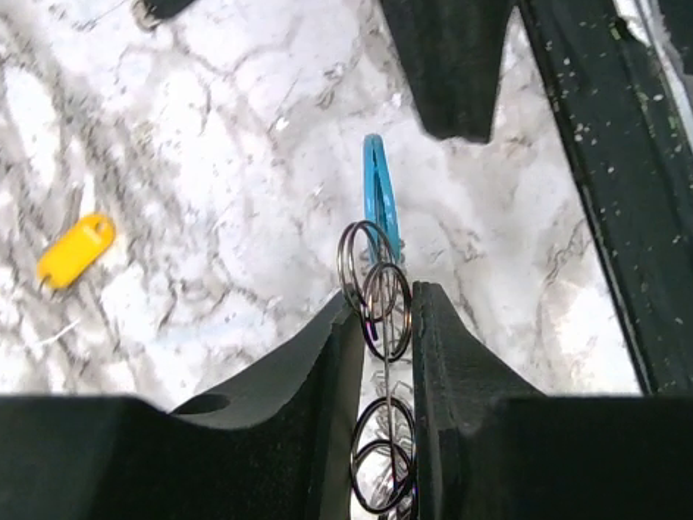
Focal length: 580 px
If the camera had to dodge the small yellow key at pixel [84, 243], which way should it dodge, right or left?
Right
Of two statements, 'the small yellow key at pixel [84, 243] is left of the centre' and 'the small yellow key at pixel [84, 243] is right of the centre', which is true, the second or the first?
The first
